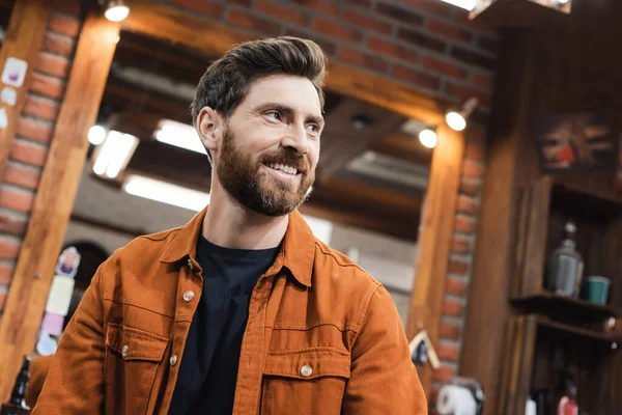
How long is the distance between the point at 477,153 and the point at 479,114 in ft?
0.61

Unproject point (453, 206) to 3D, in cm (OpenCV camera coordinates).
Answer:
(62, 0, 334)

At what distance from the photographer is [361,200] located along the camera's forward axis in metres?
6.50

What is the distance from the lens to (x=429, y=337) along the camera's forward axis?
318cm

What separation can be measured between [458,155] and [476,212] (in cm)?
27

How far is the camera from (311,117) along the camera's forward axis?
153 centimetres

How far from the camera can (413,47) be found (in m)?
3.40

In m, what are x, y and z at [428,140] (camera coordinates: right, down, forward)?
(0.54, -0.31, 3.50)

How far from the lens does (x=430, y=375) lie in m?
3.12

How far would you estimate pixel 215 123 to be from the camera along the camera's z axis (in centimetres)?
164

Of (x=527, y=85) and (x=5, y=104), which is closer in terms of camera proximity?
(x=5, y=104)

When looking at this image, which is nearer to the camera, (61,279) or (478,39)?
(61,279)

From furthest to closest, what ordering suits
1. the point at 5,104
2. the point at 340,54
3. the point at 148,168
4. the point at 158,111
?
the point at 148,168
the point at 158,111
the point at 340,54
the point at 5,104

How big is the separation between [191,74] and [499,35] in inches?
71.1

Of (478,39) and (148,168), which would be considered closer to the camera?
(478,39)

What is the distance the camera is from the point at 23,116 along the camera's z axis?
107 inches

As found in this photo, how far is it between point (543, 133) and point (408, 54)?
68 centimetres

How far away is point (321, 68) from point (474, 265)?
192 centimetres

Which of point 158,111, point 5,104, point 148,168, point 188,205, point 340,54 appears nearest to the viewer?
point 5,104

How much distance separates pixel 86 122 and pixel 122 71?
202 centimetres

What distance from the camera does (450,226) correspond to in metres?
3.31

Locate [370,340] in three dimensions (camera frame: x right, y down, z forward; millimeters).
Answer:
(107, 239, 1366)

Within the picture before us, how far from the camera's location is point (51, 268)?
2637mm
